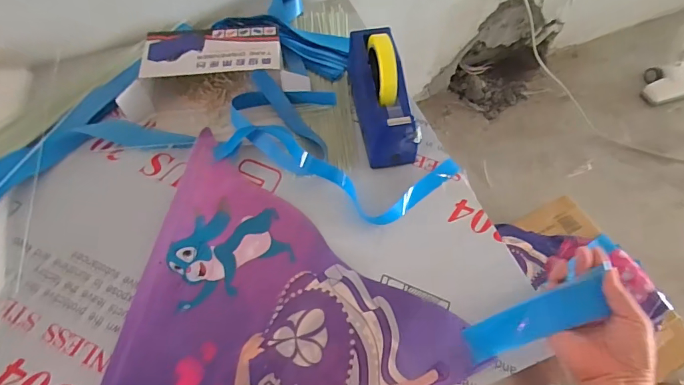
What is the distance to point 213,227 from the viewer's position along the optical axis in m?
0.59

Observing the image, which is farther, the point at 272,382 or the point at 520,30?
the point at 520,30

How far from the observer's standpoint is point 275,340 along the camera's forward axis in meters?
0.52

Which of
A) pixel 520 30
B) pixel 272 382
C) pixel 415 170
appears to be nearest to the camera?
pixel 272 382

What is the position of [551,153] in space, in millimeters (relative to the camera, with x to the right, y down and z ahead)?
(576, -108, 1177)

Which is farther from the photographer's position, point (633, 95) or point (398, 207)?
point (633, 95)

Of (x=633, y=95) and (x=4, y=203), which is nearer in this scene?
(x=4, y=203)

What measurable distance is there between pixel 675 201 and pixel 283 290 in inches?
41.84

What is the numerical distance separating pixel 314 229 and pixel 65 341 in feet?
1.08

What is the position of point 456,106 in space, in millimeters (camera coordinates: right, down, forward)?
(340, -258, 1280)

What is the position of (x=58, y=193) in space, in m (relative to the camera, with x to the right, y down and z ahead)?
(-0.408, 0.001, 0.620)

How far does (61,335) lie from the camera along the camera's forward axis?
20.59 inches

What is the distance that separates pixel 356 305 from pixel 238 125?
0.33 metres

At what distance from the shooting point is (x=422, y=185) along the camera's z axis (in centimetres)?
62.4

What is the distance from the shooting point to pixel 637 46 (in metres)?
1.29

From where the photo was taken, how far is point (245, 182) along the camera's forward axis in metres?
0.63

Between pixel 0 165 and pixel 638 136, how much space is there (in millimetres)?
1489

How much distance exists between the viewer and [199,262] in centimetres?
56.7

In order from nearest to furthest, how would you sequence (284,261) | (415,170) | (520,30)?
(284,261) → (415,170) → (520,30)

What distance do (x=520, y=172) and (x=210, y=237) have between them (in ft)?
2.89

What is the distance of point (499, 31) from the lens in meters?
1.19

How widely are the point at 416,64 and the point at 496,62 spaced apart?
1.446 ft

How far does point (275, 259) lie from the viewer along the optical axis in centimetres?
57.4
